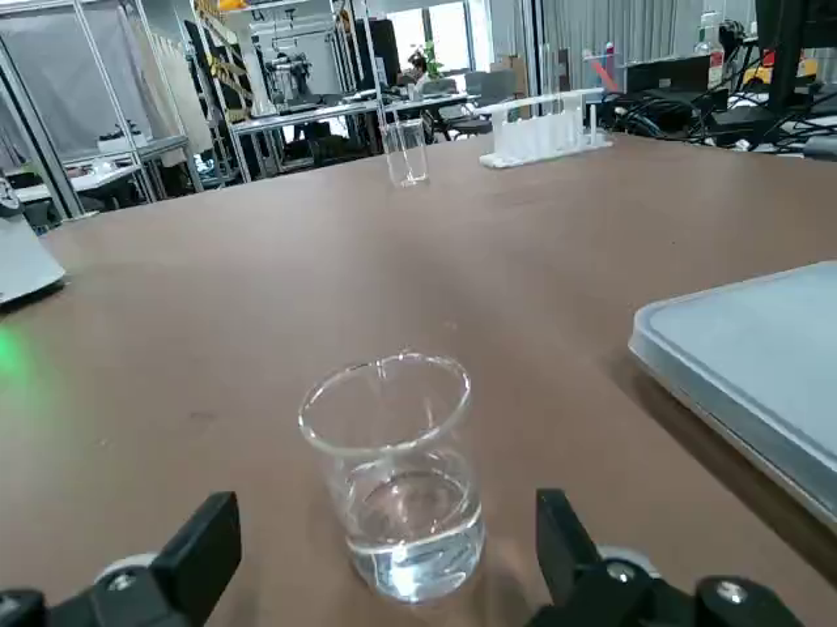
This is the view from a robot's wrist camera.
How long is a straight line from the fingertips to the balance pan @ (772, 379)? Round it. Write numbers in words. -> sixteen centimetres
